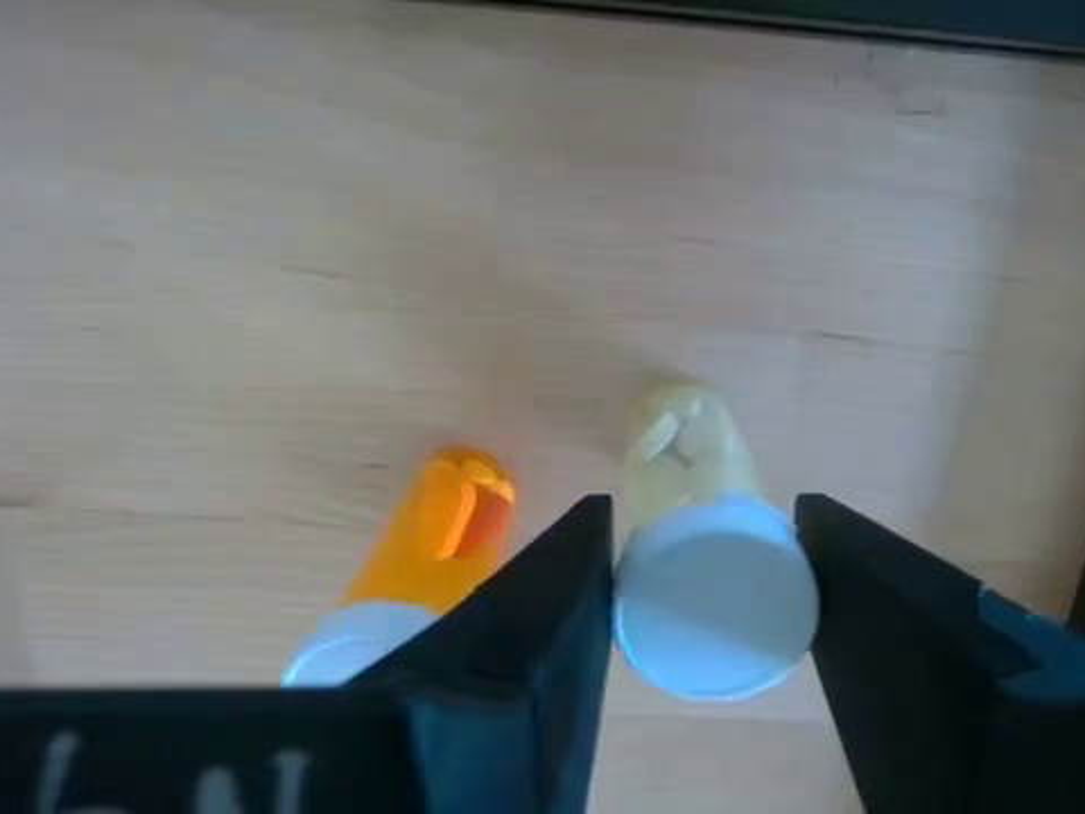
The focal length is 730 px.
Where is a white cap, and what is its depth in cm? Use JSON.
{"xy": [715, 618], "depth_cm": 8.9}
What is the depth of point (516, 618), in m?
0.067
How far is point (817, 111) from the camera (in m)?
0.129
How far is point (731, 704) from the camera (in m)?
0.173
